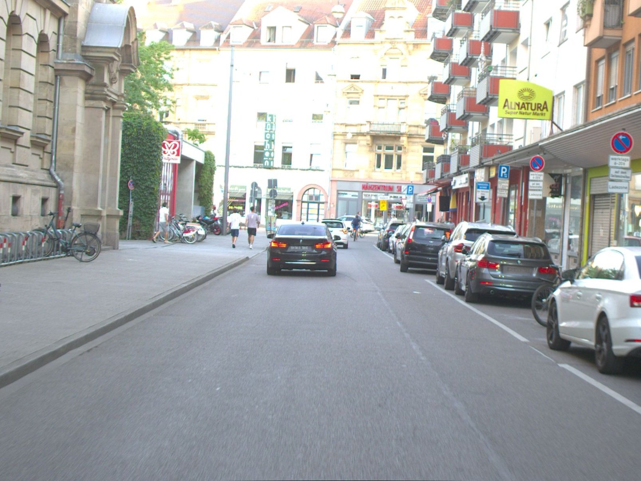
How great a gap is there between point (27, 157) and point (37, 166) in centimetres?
51

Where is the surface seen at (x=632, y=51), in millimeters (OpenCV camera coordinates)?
(8548, -5128, 37451)

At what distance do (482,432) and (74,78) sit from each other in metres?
29.7

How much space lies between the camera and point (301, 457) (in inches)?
341

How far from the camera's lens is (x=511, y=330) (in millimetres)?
20085

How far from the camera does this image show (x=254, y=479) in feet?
26.1

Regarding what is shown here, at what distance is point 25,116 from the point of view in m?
33.7

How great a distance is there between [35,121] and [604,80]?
17.4 meters

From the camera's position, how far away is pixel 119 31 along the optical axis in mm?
39557

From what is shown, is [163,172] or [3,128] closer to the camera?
[3,128]

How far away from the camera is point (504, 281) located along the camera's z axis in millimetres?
26994

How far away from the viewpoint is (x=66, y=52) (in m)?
37.3

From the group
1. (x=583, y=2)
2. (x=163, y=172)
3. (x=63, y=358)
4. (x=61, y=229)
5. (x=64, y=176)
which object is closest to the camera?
(x=63, y=358)

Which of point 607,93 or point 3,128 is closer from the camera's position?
point 3,128

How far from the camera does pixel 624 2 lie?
1464 inches

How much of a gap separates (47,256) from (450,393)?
21.0 m

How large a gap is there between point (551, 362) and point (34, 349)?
591cm

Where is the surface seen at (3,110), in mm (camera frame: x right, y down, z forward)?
(-7098, -2892, 30817)

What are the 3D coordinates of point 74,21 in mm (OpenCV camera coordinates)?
(-6794, -6005, 37922)

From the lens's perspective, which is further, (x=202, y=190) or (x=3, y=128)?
(x=202, y=190)

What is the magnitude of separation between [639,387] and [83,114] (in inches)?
1045

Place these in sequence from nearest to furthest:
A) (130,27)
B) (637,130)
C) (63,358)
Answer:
(63,358)
(637,130)
(130,27)

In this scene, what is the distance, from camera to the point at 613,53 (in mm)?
40451
